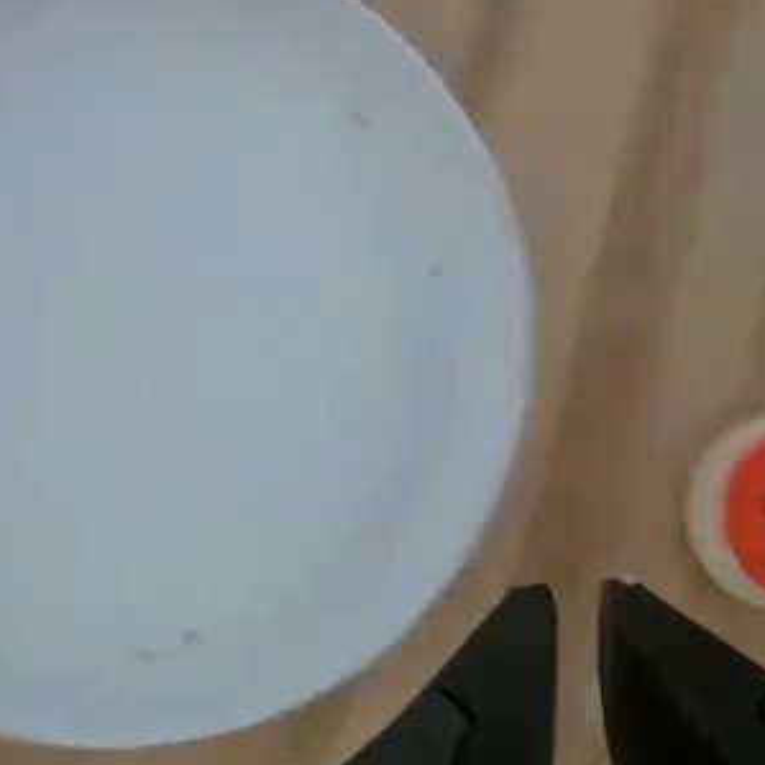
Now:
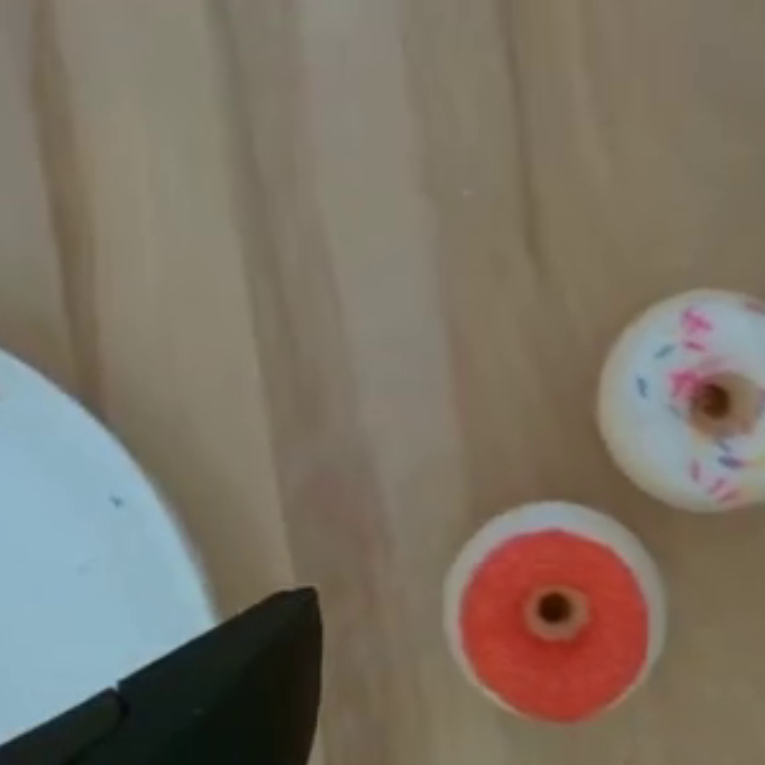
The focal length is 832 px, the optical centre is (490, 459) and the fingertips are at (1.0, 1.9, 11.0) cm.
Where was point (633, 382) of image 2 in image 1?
out of view
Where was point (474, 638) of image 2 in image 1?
[735, 503]
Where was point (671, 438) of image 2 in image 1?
out of view
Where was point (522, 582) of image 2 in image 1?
out of view
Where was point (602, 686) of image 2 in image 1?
out of view
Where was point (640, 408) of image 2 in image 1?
out of view
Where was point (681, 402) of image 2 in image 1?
out of view
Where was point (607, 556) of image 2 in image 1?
out of view
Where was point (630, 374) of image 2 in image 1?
out of view
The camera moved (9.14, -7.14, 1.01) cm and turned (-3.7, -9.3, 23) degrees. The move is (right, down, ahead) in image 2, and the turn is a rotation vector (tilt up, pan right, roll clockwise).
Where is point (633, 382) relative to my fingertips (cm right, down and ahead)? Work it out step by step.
Same point in image 1: out of view, so can't triangulate
Depth ≈ 17.6 cm
Right of the camera = (x − centre x) × depth ÷ focal length = (633 − 490) × 17.6 ÷ 832 = 3.0 cm
Down from the camera = (y − centre y) × depth ÷ focal length = (382 − 459) × 17.6 ÷ 832 = -1.6 cm
Offset = (right, down, depth) − fingertips = (3.0, -1.6, 17.6) − (1.0, 1.9, 11.0) = (2.0, -3.5, 6.6) cm
Between the fingers? no
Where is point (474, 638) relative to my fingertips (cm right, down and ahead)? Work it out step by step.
Same point in image 1: (735, 503)
Lens distortion: small
With the camera's turn undone = (735, 503) rotated by (3.7, 9.3, -23) degrees = (874, 318)
Disparity in x = 874 − 474 = 400 px
Pixels from centre = 874 − 490 = 384 px
Depth = (focal length × move right − pixels from centre × move ahead) ÷ disparity = (832 × 9.14 − 384 × 1.01) ÷ 400 = (7604.48 − 387.84) ÷ 400 = 7216.64 ÷ 400 = 18.0 cm
Right of the camera = (x − centre x) × depth ÷ focal length = (474 − 490) × 18.0 ÷ 832 = -0.3 cm
Down from the camera = (y − centre y) × depth ÷ focal length = (638 − 459) × 18.0 ÷ 832 = 3.9 cm
Offset = (right, down, depth) − fingertips = (-0.3, 3.9, 18.0) − (1.0, 1.9, 11.0) = (-1.3, 2.0, 7.0) cm
Between the fingers? no
